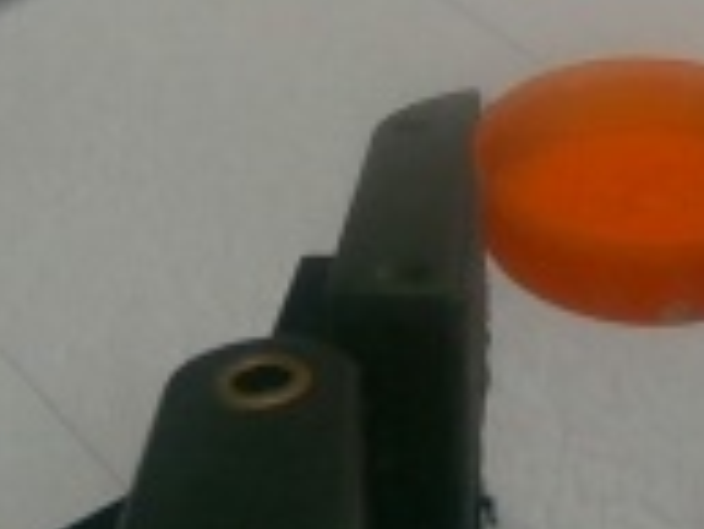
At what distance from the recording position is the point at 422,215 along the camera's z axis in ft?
0.276

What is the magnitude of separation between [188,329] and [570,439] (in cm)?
5.3

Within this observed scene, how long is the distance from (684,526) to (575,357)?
27 millimetres

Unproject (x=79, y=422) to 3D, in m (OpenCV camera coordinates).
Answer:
(-0.034, 0.019, 0.160)

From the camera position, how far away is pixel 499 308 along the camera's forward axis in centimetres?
16.7

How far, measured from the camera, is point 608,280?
0.089 m

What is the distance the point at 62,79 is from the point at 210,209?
0.037 metres

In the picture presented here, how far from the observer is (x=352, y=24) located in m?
0.200

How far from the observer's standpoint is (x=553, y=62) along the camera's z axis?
0.194 metres

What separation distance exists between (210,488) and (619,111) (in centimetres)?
5.8

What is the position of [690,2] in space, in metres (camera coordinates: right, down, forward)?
(0.060, -0.046, 0.201)

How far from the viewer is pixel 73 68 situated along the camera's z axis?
19.6cm

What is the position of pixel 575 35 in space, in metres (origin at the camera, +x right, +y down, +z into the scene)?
(0.038, -0.039, 0.197)

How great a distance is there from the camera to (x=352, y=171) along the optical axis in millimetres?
182

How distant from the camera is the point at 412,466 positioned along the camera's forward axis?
7.6 cm

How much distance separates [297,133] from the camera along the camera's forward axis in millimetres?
187

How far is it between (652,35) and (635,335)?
0.061 metres

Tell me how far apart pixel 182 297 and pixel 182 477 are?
0.351 feet
